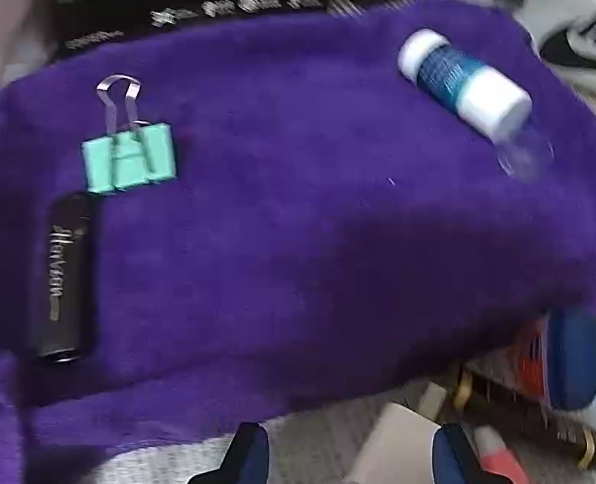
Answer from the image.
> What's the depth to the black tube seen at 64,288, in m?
I'd say 0.163 m.
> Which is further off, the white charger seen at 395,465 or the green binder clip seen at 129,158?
That would be the green binder clip.
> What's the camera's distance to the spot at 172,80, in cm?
Depth: 24.7 cm.
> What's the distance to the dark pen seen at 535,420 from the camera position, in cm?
Maybe 13.4 cm.
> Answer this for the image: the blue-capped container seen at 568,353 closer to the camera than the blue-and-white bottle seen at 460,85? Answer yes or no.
Yes.
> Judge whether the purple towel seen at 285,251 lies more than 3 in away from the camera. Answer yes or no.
Yes.
